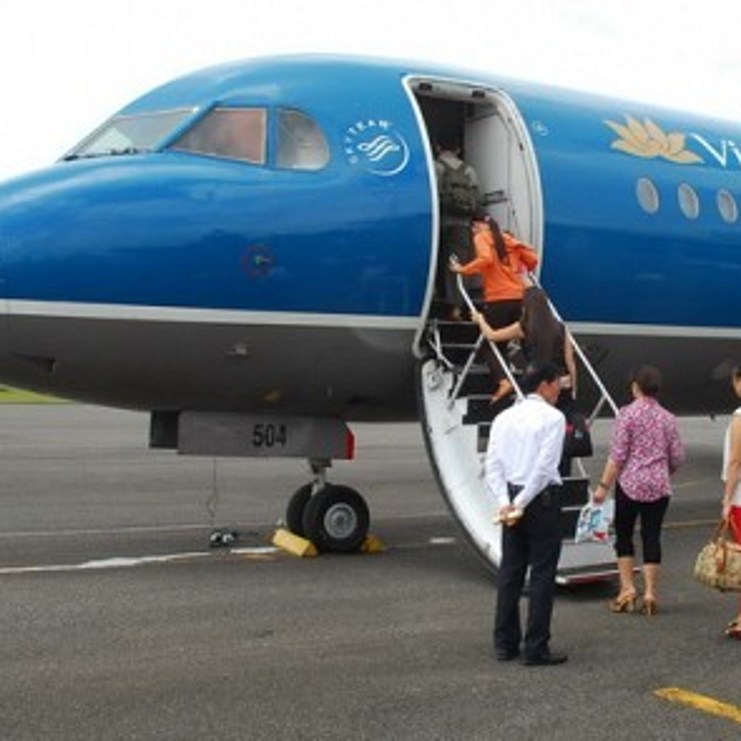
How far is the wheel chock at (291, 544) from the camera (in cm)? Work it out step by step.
Endpoints: (273, 532), (318, 554)
True span ≈ 40.6 cm
Span in pixels = √((318 − 273)² + (554 − 532)²) = 50 px
Focal length ≈ 1160 px
Distance = focal length × true span ÷ span in pixels = 1160 × 40.6 ÷ 50 = 941.9 cm
